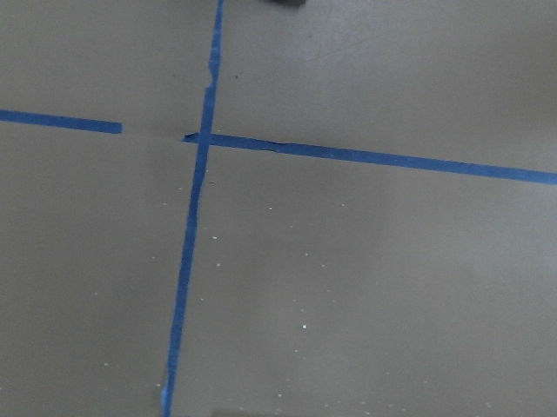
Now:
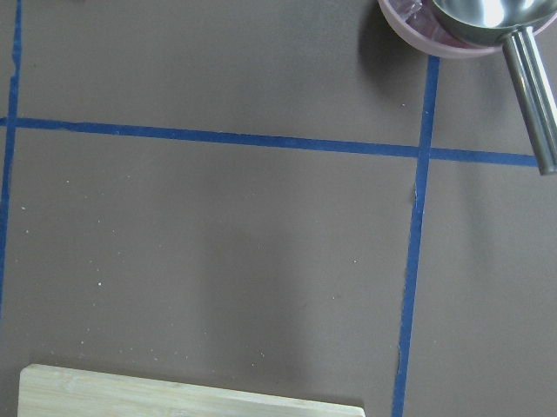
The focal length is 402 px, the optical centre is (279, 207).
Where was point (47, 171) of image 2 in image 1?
[245, 196]
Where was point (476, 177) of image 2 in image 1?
out of view
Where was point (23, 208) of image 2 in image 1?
[214, 237]
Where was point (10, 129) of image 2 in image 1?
[202, 147]
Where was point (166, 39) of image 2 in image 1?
[389, 59]
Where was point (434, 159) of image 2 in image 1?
out of view
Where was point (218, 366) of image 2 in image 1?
out of view
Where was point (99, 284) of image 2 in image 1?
[303, 327]
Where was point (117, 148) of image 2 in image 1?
[331, 173]
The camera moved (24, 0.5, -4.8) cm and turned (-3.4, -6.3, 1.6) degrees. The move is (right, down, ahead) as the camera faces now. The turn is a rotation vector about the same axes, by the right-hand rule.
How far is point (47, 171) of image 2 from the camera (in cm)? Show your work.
In image 1: (245, 196)
Lens distortion: small
With the camera's turn undone = (245, 196) rotated by (3.4, 6.3, -1.6) degrees = (289, 172)
Shift in x = 289 - 47 = 242 px
Pixels from centre = 289 - 279 = 10 px
Depth = (focal length * move right - pixels from centre * move ahead) / shift = (402 * 24 - 10 * (-4.8)) / 242 = (9648 - (-48)) / 242 = 9696 / 242 = 40.1 cm
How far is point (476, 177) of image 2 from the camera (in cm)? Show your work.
In image 1: out of view, so can't triangulate
Depth: about 35.8 cm
